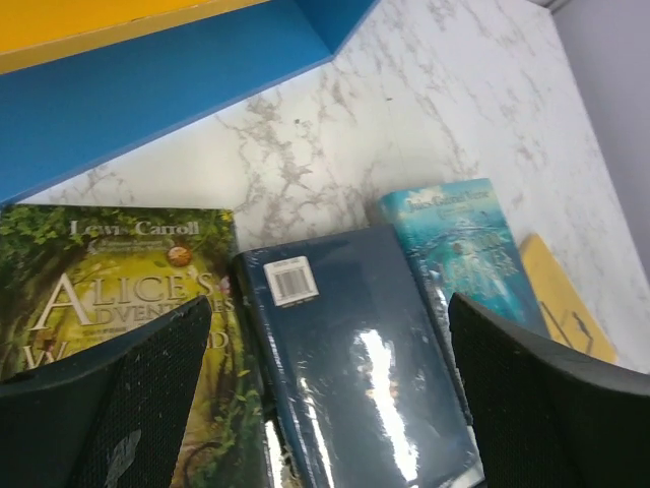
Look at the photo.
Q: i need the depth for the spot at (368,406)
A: 29.5 centimeters.
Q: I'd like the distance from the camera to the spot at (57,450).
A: 6.6 centimeters.
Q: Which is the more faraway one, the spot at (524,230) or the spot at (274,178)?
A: The spot at (524,230).
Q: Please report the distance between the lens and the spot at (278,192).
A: 37.3 centimeters.
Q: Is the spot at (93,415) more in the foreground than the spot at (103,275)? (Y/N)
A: Y.
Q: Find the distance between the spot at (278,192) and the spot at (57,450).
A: 31.8 centimeters.
